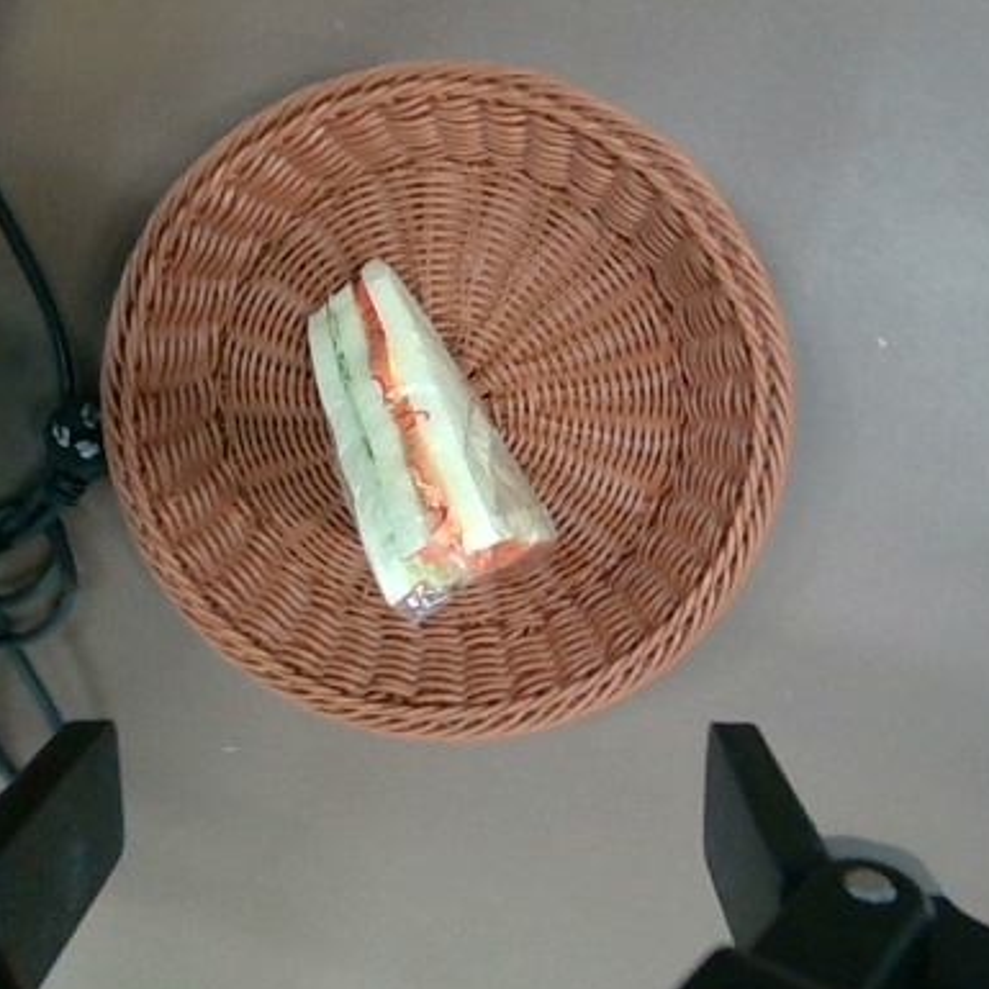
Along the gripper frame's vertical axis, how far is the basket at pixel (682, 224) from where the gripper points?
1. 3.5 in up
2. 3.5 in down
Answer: 1.
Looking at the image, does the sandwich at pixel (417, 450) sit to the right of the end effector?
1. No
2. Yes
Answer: 1.
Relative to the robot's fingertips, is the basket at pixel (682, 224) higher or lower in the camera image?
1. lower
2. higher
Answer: 2.
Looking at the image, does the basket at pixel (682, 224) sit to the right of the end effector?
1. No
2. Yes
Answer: 2.
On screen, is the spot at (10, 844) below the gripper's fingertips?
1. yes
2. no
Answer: 1.
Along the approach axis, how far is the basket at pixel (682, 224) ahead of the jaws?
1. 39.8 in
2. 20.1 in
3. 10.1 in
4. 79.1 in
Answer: 3.
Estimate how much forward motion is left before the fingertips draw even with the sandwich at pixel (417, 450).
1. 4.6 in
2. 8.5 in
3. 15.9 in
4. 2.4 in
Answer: 2.
